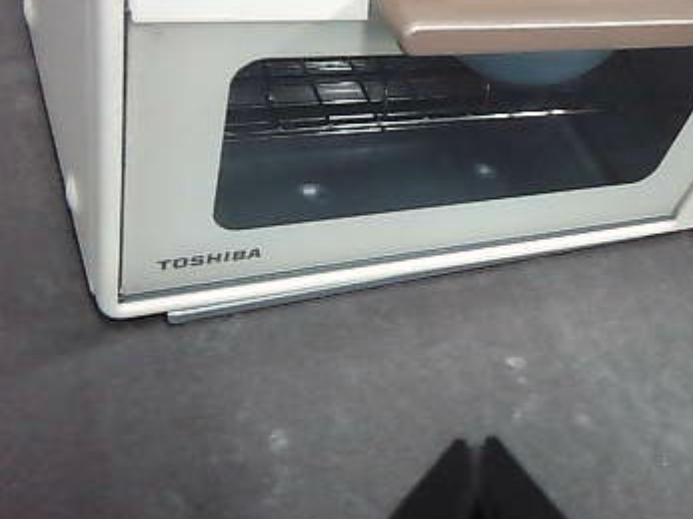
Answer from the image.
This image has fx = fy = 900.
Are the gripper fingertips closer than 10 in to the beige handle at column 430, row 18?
yes
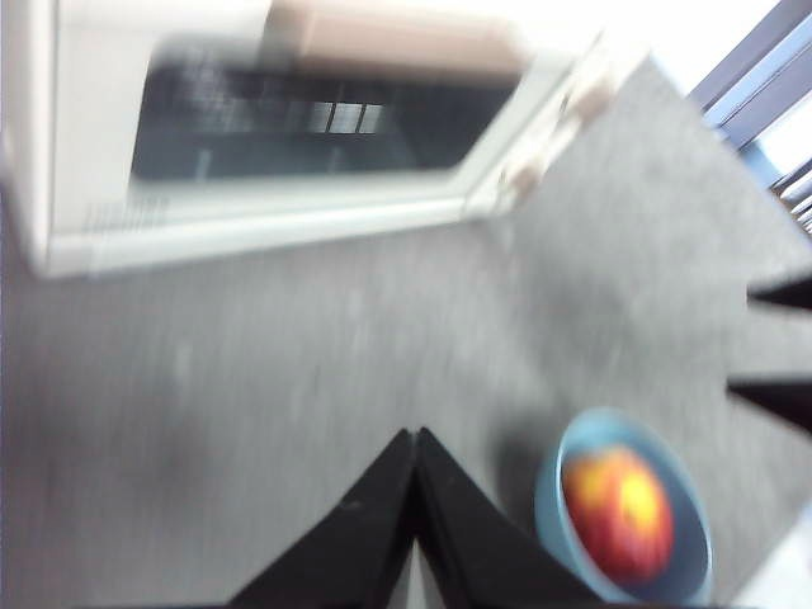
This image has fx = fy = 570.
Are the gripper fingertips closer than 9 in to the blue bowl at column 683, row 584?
no
